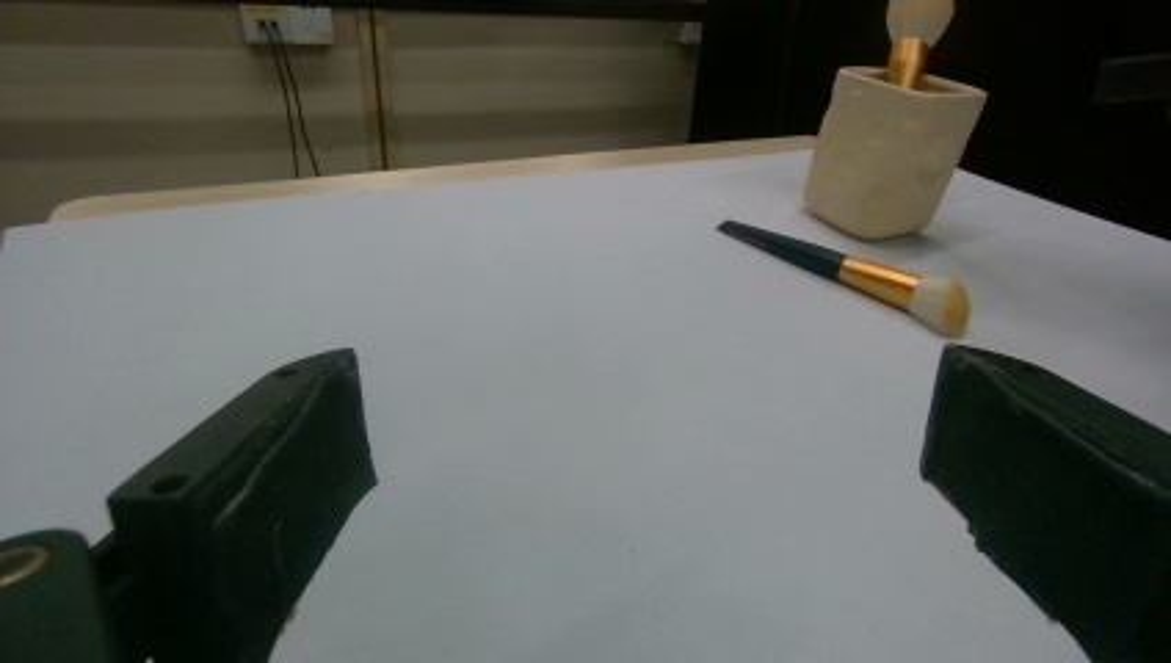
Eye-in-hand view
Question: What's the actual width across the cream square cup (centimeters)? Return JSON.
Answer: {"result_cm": 9.4}

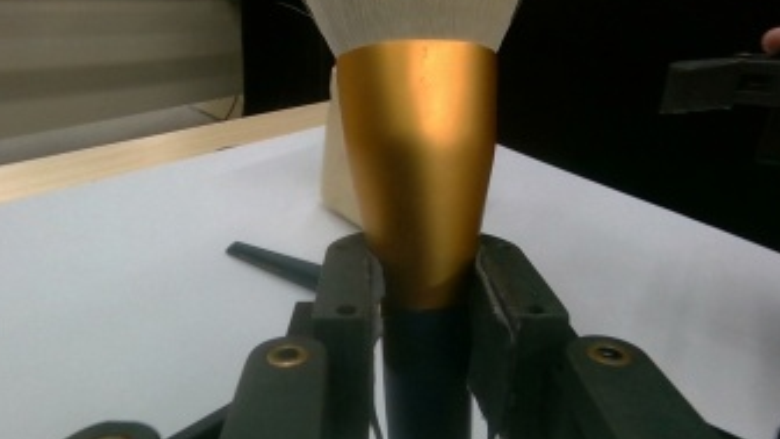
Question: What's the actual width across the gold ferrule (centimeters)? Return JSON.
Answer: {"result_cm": 2.1}

